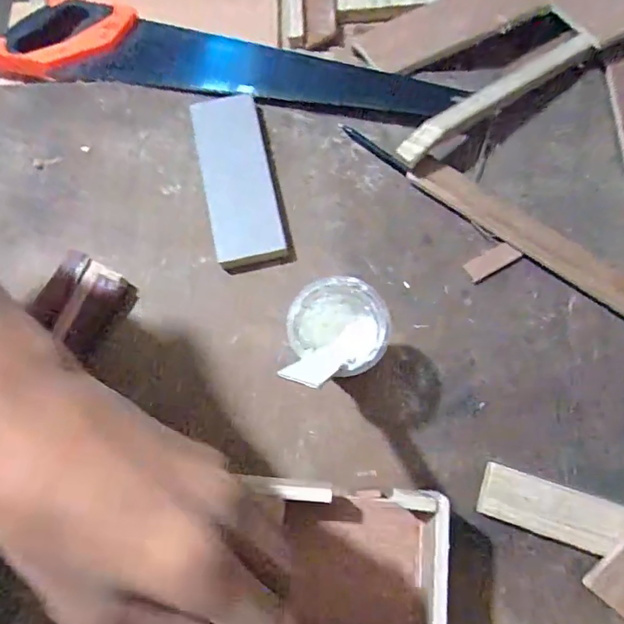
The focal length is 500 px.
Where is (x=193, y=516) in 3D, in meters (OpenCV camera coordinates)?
(-0.040, 0.068, 0.169)

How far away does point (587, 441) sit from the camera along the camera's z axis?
41.7cm

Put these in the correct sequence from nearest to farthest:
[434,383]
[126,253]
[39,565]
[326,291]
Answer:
[39,565] < [326,291] < [434,383] < [126,253]

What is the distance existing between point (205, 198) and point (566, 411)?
37.5 cm

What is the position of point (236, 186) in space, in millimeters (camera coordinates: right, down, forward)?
(-72, -119, 479)

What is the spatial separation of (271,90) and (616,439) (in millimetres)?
453

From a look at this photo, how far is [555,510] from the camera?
39.0 cm

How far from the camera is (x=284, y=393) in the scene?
42.8cm

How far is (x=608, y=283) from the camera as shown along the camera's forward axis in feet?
1.470

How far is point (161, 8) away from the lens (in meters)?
0.651

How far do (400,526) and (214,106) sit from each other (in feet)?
1.367

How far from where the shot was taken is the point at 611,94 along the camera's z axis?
1.533ft

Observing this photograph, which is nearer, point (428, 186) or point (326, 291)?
point (326, 291)

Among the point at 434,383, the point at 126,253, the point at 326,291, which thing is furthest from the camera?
the point at 126,253

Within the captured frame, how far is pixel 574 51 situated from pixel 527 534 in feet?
1.444

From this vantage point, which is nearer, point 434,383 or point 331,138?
point 434,383

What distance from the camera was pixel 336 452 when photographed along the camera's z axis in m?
0.420

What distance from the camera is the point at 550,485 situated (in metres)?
0.395

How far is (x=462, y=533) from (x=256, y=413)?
0.634ft

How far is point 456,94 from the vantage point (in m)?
0.486

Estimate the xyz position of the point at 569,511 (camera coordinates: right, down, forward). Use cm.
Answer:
(19.9, 15.4, 38.9)

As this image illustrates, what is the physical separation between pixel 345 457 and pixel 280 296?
152 millimetres

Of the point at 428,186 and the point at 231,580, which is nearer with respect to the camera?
the point at 231,580
